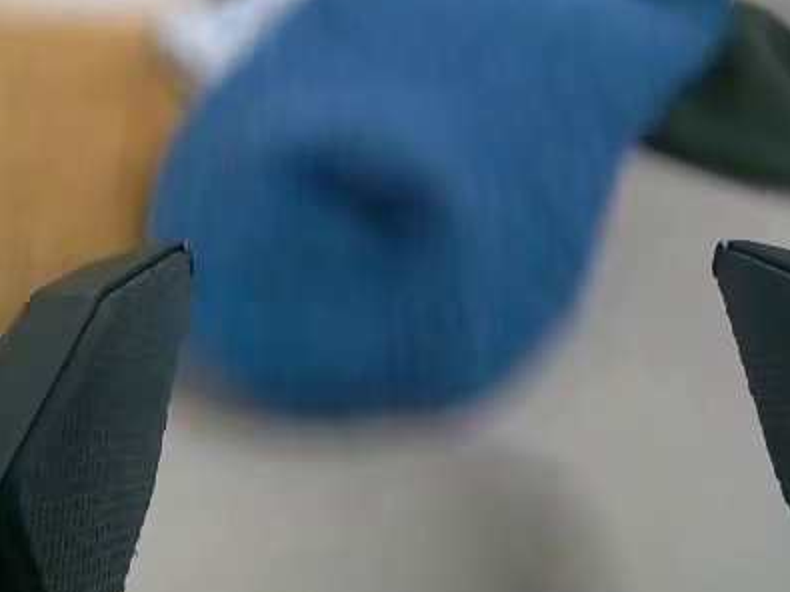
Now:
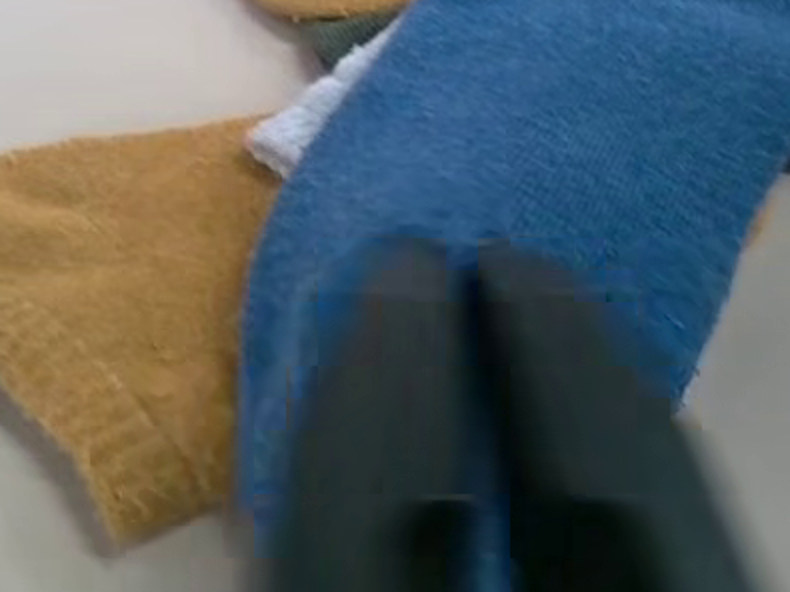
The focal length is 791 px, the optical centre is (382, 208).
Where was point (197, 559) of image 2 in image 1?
hidden
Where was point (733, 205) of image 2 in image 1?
[590, 149]
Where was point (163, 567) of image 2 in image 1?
hidden
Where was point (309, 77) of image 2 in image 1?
out of view
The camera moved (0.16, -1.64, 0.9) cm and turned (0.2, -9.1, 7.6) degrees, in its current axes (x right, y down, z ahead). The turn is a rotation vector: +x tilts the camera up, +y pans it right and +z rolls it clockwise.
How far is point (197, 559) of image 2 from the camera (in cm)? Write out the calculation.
In image 1: hidden, so can't triangulate
Depth by eye ≈ 11.2 cm
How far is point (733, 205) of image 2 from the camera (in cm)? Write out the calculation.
In image 1: (590, 149)
Lens distortion: small
Without the rotation = (590, 149) rotated by (-0.2, 9.1, -7.6) degrees = (721, 111)
Shift in y = 111 - 205 = -94 px
Pixels from centre = 111 - 208 = -97 px
Depth = (focal length × move down - pixels from centre × move ahead) / shift = (791 × (-1.64) - (-97) × 0.9) / (-94) = (-1297.24 - (-87.3)) / (-94) = -1209.94 / (-94) = 12.9 cm
